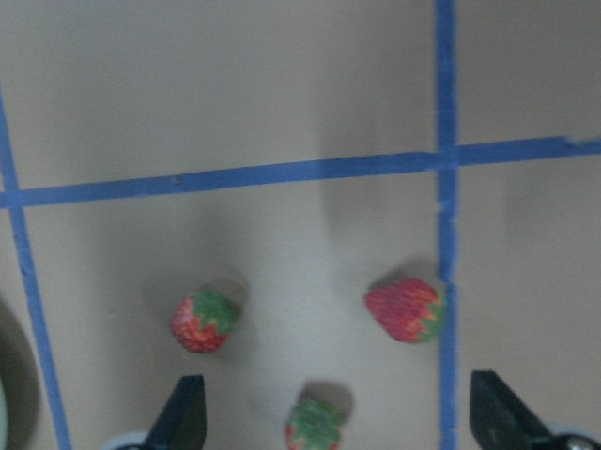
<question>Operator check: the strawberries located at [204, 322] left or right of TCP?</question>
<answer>Left</answer>
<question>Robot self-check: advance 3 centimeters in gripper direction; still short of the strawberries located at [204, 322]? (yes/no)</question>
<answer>Yes</answer>
